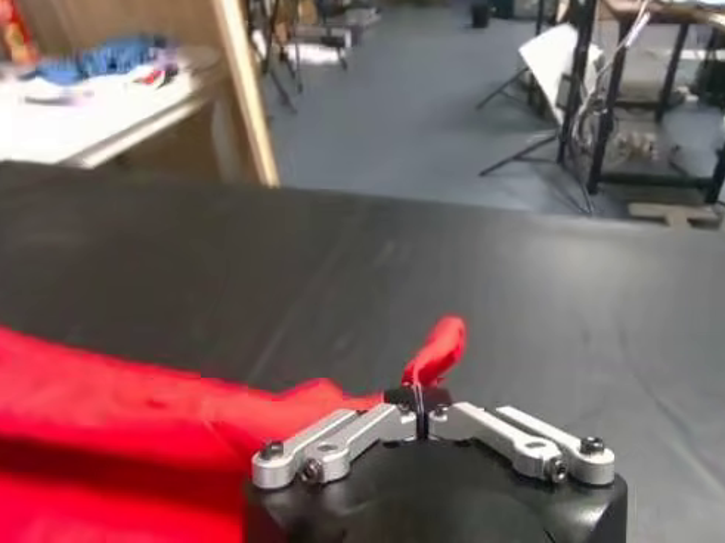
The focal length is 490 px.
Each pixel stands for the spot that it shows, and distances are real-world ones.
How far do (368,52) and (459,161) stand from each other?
254.2 cm

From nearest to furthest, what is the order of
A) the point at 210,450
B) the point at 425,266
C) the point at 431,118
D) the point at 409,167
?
the point at 210,450 < the point at 425,266 < the point at 409,167 < the point at 431,118

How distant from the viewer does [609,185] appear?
2.147 metres

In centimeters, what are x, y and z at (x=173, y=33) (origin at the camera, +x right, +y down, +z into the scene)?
(-52.6, -66.5, 139.5)

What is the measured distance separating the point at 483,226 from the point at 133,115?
2.467 feet

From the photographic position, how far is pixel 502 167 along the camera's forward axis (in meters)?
2.405

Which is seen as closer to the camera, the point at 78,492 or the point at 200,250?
the point at 78,492

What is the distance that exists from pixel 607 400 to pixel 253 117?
98.2 cm

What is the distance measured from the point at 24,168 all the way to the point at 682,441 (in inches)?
32.91

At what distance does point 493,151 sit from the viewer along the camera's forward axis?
2.570 meters

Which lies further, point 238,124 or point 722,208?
point 722,208

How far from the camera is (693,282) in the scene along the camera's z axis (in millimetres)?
402

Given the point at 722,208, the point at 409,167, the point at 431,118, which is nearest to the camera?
the point at 722,208

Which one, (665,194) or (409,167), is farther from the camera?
(409,167)

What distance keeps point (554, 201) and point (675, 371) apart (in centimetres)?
190.3

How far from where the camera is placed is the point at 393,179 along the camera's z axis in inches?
95.20

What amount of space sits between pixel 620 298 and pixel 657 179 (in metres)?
2.060

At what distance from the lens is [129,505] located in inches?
10.67

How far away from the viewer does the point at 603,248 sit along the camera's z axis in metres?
0.452

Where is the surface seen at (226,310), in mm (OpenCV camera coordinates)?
(-116, 34, 427)

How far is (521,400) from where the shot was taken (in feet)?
1.061

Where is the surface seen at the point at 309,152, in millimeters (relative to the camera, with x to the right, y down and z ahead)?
(-295, -668, 2774)

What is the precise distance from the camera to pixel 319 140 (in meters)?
2.882
